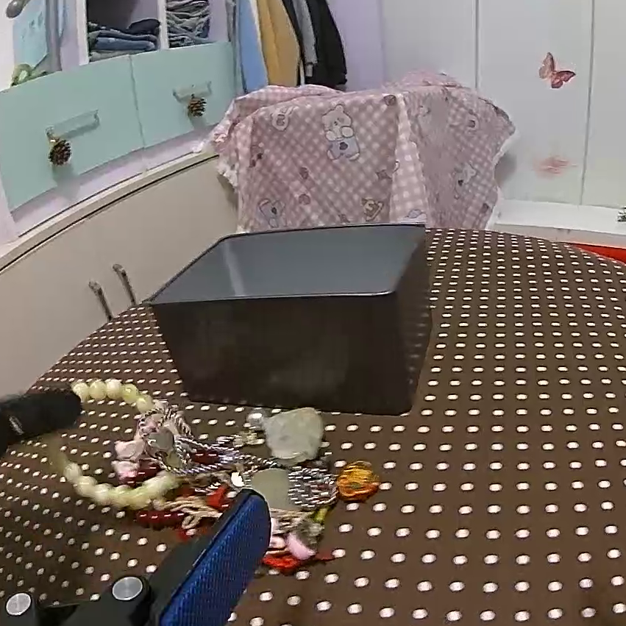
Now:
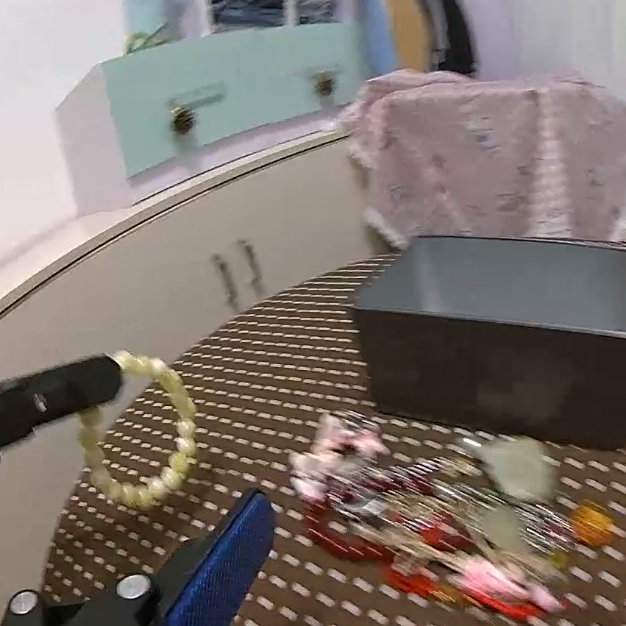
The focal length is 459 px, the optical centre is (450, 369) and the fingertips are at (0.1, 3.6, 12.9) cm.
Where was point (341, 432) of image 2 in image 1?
[154, 419]
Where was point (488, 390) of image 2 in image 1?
[276, 367]
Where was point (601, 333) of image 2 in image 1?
[355, 294]
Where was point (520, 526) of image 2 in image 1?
[288, 485]
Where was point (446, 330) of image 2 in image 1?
[230, 313]
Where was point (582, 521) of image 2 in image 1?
[346, 478]
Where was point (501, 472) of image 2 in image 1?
[275, 438]
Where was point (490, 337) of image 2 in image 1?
[266, 313]
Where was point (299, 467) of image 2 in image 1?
[119, 453]
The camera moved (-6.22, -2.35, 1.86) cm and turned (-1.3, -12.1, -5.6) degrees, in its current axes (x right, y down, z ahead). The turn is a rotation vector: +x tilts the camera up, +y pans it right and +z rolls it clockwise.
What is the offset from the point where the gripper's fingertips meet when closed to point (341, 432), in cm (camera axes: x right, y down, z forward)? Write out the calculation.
Match in image 1: (154, 419)
Lens distortion: too large to triangulate
Estimated depth ≈ 22.6 cm
Right of the camera ≈ -5.5 cm
Down from the camera ≈ 3.2 cm
From the fingertips = (right, down, depth) − fingertips = (-5.5, 3.2, 22.6) − (0.1, 3.6, 12.9) = (-5.6, -0.4, 9.7) cm
Would closing now pinch that exact spot? no
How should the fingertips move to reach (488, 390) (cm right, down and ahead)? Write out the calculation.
Match in image 1: (276, 367)
Lens distortion: too large to triangulate
Estimated depth ≈ 21.3 cm
Right of the camera = (x − centre x) × depth / focal length = (488 − 450) × 21.3 / 459 = 1.8 cm
Down from the camera = (y − centre y) × depth / focal length = (390 − 369) × 21.3 / 459 = 1.0 cm
From the fingertips = (right, down, depth) − fingertips = (1.8, 1.0, 21.3) − (0.1, 3.6, 12.9) = (1.7, -2.6, 8.4) cm
Would closing now pinch that exact spot? no
